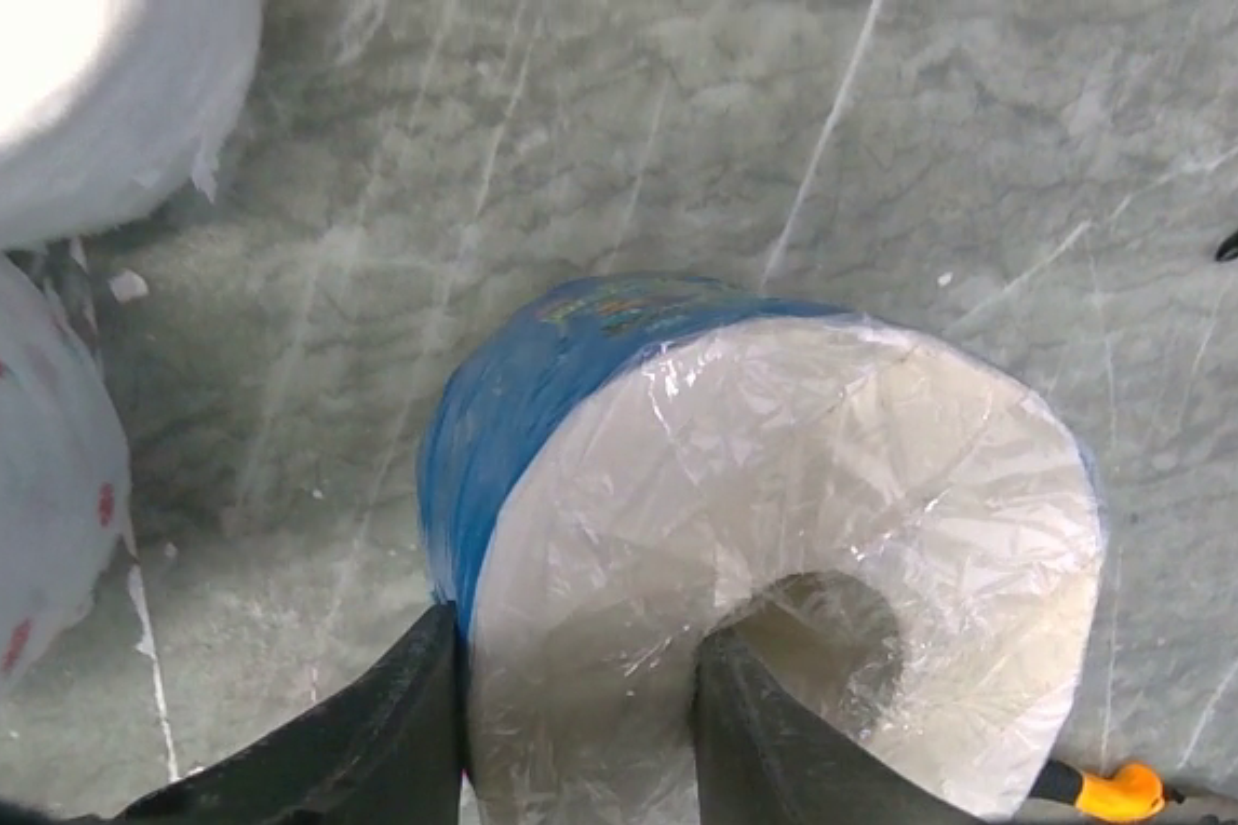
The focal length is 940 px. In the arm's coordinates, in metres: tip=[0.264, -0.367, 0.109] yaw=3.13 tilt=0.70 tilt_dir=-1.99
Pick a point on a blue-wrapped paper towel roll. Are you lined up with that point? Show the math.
Blue-wrapped paper towel roll: at (776, 586)
Going straight down, the gripper lands at: (592, 633)
Error right in the image: about 0.025 m
Error up in the image: about 0.010 m
Image right, in the arm's axes = (cos(yaw), sin(yaw)) = (cos(3.13), sin(3.13)) = (-1.000, 0.012)
Image up, in the arm's axes = (-sin(yaw), cos(yaw)) = (-0.012, -1.000)
Move = error right * image right + error up * image up = 0.025 * (-1.000, 0.012) + 0.010 * (-0.012, -1.000) = (-0.025, -0.010) m
Goal = tip + move = (0.264, -0.367) + (-0.025, -0.010) = (0.239, -0.377) m
Distance to move = sqrt((-0.025)^2 + (-0.010)^2) = 0.027 m
Lined up (within 0.02 m)? 0.027 >= 0.02, so no
